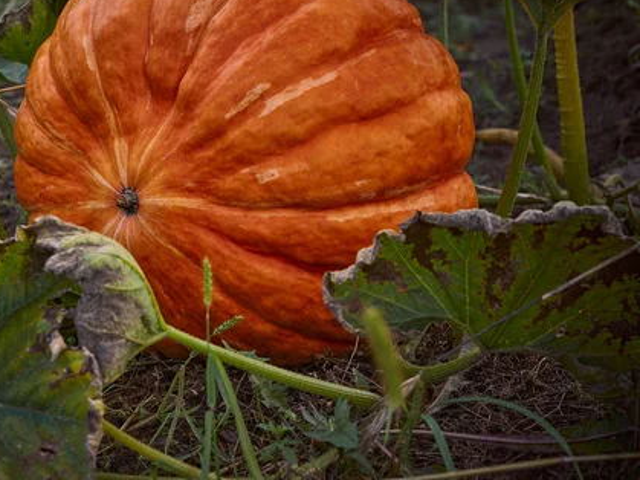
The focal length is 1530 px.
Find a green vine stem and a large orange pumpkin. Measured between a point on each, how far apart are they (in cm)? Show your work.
Green vine stem: pixel (277, 372), depth ≈ 125.5 cm
Large orange pumpkin: pixel (245, 129), depth ≈ 138.8 cm
Offset in the image plane ≈ 20.5 cm
Depth offset = 138.8 − 125.5 = 13.3 cm
Straight-line distance = √(offset in the image plane² + depth offset²) = √(20.5² + 13.3²) = 24.4 cm
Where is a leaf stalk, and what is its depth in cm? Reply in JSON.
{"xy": [572, 112], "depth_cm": 161.3}
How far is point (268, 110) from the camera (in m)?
1.389
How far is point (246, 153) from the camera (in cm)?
138.8
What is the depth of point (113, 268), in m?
1.232
